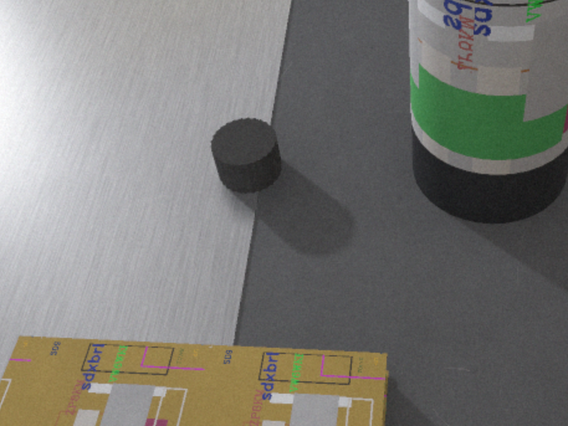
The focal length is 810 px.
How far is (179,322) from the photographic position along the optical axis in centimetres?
41.6

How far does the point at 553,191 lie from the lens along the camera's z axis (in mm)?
424

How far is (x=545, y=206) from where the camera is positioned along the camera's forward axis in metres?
0.428

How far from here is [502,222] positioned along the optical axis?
1.404 ft

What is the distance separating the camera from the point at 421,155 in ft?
1.398

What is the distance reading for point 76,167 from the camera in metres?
0.497

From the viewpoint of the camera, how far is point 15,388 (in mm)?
384

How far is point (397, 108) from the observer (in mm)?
495
